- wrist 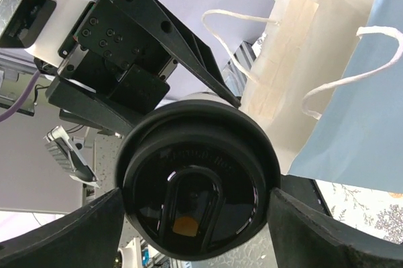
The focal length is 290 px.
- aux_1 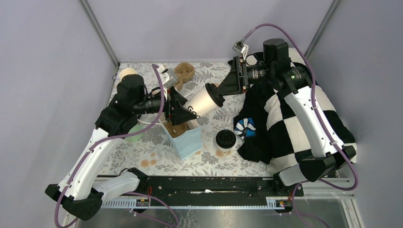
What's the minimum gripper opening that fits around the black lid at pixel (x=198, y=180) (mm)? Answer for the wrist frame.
77
